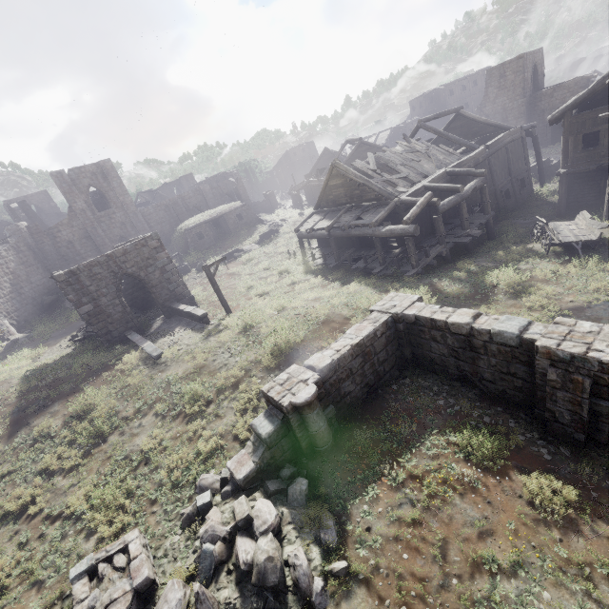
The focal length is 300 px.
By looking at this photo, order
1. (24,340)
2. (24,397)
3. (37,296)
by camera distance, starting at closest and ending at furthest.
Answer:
(24,397), (24,340), (37,296)

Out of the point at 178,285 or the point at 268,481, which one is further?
the point at 178,285

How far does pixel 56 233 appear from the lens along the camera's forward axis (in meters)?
32.2

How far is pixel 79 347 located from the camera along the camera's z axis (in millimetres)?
18938

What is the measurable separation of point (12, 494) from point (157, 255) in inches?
533

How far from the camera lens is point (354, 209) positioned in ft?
69.4

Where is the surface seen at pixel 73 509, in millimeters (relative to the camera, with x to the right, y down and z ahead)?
(-6560, 5829, 8656)

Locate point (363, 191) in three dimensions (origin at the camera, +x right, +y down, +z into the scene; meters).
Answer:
(3.92, -7.44, 20.09)

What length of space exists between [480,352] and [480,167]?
18.8 m

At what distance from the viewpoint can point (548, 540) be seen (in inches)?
220

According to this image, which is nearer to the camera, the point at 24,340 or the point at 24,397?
the point at 24,397

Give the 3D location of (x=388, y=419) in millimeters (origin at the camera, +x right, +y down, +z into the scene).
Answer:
(2461, 3351, 8898)

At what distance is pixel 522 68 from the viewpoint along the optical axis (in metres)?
36.0

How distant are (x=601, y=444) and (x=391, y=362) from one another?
526 cm

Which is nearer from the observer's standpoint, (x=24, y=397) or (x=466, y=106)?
(x=24, y=397)

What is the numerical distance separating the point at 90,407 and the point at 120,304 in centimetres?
769

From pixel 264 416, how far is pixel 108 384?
9.39 meters

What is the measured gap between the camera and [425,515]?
6.46 m

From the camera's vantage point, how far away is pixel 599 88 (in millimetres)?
16156

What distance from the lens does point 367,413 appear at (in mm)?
9352

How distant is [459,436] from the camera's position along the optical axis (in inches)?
299

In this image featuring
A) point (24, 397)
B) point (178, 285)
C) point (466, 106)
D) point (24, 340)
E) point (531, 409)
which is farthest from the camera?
point (466, 106)

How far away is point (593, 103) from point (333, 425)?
24180 millimetres
